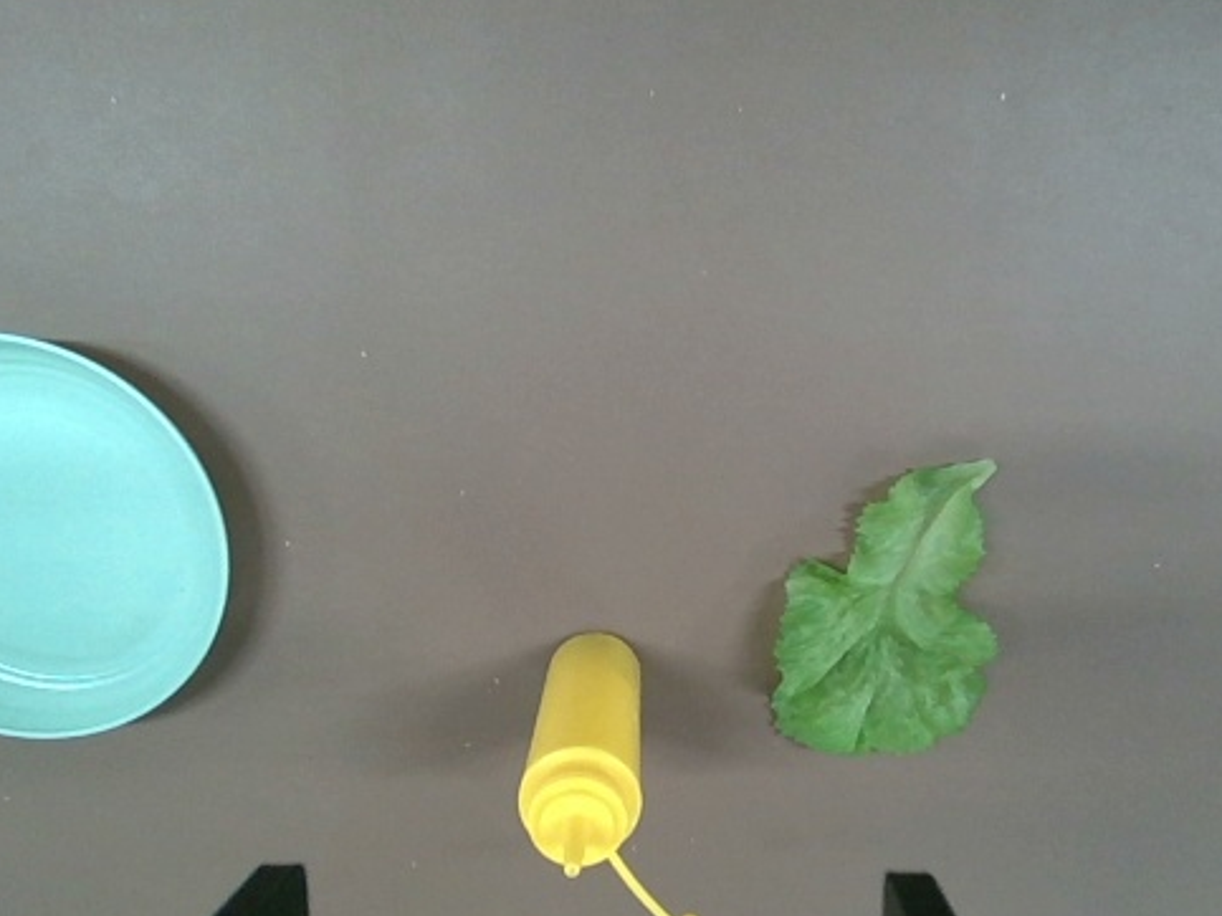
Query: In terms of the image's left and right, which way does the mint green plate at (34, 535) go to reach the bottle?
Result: right
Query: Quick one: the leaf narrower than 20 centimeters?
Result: yes
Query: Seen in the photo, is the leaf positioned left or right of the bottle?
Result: right
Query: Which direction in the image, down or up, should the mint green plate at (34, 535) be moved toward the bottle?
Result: down
